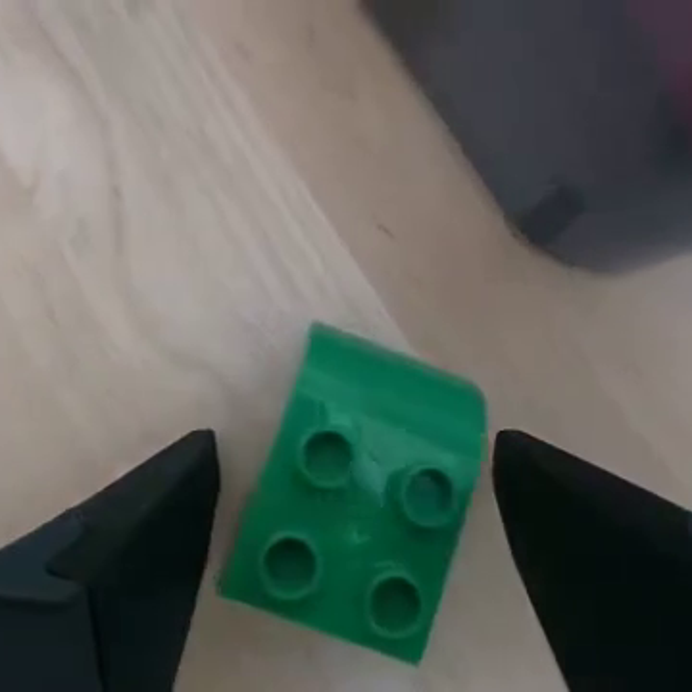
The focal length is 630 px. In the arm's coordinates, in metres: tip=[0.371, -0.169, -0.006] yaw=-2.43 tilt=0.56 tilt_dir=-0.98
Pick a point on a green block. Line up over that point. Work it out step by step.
Green block: at (356, 494)
Going straight down, the gripper lands at: (352, 456)
Offset right in the picture: about -0.004 m
Offset up in the picture: about -0.006 m
Picture right, in the arm's axes = (cos(yaw), sin(yaw)) = (cos(-2.43), sin(-2.43)) = (-0.757, -0.653)
Picture up, in the arm's axes = (-sin(yaw), cos(yaw)) = (0.653, -0.757)
Move = offset right * picture right + offset up * picture up = -0.004 * (-0.757, -0.653) + (-0.006) * (0.653, -0.757) = (-0.001, 0.007) m
Target = tip + move = (0.371, -0.169) + (-0.001, 0.007) = (0.370, -0.162) m
Length of the move = sqrt((-0.001)^2 + 0.007^2) = 0.007 m
Already lined up (within 0.02 m)? 0.007 < 0.02, so yes
